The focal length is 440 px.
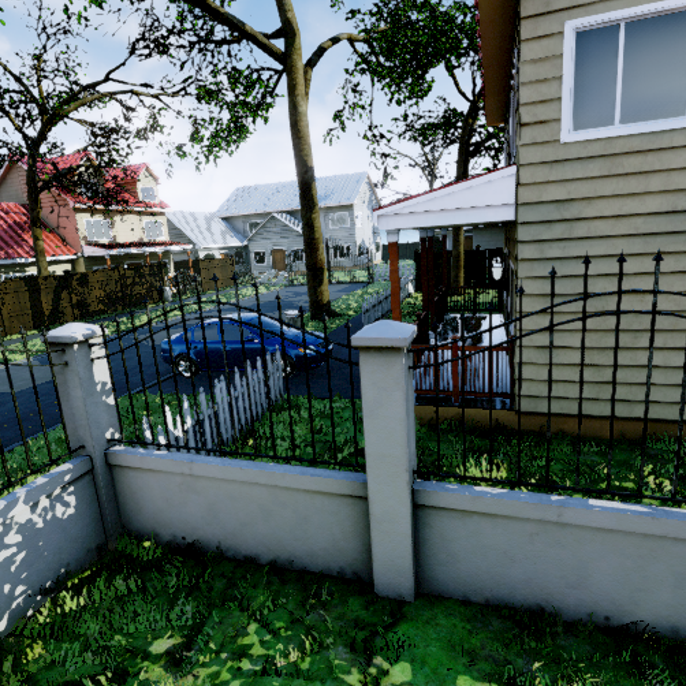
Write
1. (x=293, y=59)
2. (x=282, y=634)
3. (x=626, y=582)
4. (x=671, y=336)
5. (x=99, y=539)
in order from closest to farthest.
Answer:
(x=626, y=582)
(x=282, y=634)
(x=99, y=539)
(x=671, y=336)
(x=293, y=59)

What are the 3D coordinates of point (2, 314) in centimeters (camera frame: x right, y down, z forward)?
(-1471, -124, 1873)

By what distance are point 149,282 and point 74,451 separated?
2467cm

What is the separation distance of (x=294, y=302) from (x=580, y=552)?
2204 centimetres

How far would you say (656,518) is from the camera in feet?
10.1

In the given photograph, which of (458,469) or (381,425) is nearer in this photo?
(381,425)

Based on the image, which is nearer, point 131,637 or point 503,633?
point 503,633

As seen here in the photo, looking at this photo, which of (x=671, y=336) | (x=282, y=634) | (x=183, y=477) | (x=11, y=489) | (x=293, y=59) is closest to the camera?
(x=282, y=634)

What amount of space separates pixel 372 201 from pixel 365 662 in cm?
4725

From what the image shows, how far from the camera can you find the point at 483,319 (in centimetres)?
1339

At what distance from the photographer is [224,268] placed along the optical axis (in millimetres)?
34401

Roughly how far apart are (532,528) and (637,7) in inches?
233

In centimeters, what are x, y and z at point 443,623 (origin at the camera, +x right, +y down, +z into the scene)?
(80, 223, 355)

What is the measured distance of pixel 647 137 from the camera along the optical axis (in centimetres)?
530

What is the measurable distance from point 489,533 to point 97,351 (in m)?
4.16

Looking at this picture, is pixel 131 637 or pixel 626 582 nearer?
pixel 626 582

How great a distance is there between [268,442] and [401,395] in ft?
13.7

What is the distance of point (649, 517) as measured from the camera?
3.11m

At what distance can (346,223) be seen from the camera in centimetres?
4143

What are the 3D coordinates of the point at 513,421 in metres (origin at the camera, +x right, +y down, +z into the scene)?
(2.58, 1.18, 6.70)

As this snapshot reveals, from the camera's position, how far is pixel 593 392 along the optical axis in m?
6.21

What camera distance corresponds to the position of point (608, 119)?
542 centimetres

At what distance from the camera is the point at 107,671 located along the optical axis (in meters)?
3.23
